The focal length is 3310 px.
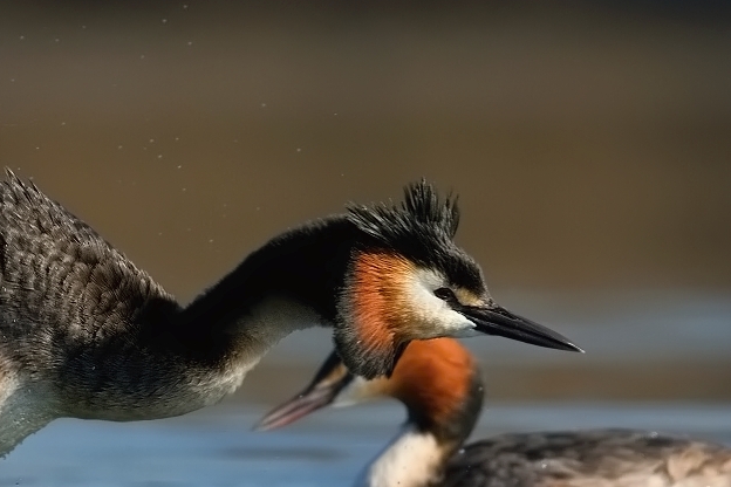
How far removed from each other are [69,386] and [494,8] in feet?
159

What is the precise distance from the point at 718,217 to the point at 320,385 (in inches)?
439

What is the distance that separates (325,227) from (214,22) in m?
46.4

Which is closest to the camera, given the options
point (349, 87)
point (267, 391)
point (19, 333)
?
point (19, 333)

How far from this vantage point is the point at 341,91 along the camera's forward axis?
39.2 meters

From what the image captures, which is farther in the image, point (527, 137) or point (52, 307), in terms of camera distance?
point (527, 137)

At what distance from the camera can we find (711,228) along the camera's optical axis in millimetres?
23316

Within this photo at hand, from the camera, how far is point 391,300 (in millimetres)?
10579

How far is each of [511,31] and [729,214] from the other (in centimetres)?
3073

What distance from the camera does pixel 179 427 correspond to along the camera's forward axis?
557 inches

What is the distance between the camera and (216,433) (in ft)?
46.0

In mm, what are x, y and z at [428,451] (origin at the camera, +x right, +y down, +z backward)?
(246, 815, -12991)

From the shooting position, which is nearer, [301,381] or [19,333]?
[19,333]

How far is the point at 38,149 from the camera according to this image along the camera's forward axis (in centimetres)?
3060

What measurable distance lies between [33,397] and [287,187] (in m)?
15.7

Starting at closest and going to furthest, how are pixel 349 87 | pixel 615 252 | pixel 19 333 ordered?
pixel 19 333, pixel 615 252, pixel 349 87

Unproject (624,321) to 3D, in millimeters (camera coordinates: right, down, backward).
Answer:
(1385, 417, -17759)

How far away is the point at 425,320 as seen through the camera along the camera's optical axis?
35.0ft

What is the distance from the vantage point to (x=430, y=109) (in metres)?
36.2

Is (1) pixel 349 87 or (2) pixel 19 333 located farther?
(1) pixel 349 87

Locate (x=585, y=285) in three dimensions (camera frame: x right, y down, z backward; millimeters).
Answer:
(1279, 243, -19371)

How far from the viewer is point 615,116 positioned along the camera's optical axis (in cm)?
3573

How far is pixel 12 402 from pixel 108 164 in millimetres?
18343
